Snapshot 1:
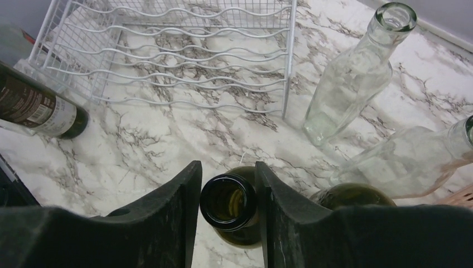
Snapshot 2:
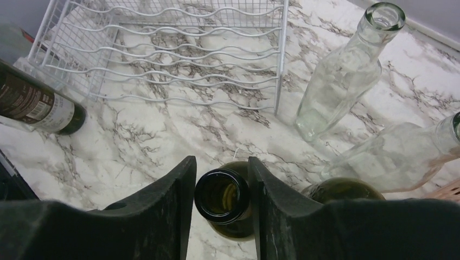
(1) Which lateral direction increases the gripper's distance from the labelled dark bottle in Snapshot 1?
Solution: Right.
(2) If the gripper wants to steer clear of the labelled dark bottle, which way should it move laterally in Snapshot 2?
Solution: Right.
